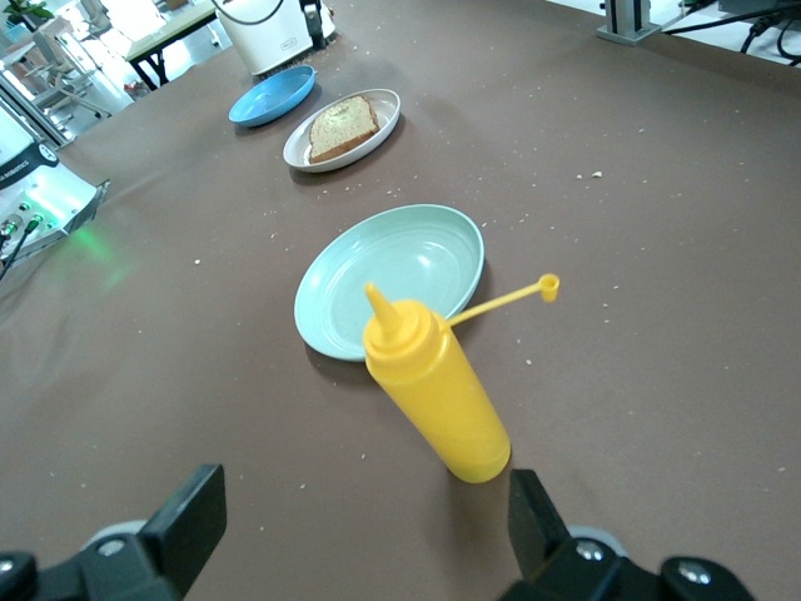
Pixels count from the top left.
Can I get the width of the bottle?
My estimate is 1.8 in.
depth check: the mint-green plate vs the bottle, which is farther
I think the mint-green plate.
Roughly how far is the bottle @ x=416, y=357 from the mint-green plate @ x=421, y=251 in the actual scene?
Close to 11.1 in.
